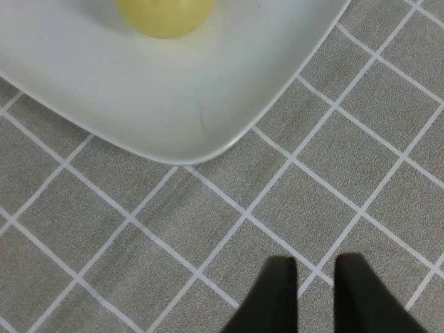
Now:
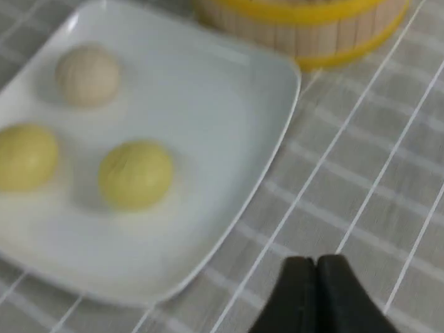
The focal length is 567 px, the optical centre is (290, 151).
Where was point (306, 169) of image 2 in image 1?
[394, 15]
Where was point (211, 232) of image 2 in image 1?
[263, 82]
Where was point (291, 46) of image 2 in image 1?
out of view
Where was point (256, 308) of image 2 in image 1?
[308, 189]
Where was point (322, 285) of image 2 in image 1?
on the gripper
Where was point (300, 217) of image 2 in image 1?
[379, 79]
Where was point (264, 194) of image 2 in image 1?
[335, 42]
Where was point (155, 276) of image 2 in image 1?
[186, 129]
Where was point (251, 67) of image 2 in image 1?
out of view
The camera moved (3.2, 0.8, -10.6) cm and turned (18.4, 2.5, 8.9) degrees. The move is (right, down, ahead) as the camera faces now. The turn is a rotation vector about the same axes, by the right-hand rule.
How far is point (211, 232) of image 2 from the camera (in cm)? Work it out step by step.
Same point in image 1: (263, 82)
Lens distortion: small
Without the rotation = (263, 82) rotated by (-18.4, -2.5, -8.9) degrees = (241, 272)
Shift in y = 272 − 232 = 40 px
Pixels from centre = 272 − 151 = 121 px
Depth = (focal length × move down − pixels from centre × move ahead) / shift = (567 × 0.8 − 121 × (-10.6)) / 40 = (453.6 − (-1282.6)) / 40 = 1736.2 / 40 = 43.4 cm
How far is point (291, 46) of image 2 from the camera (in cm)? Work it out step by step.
Same point in image 1: out of view, so can't triangulate
Depth ≈ 50.9 cm
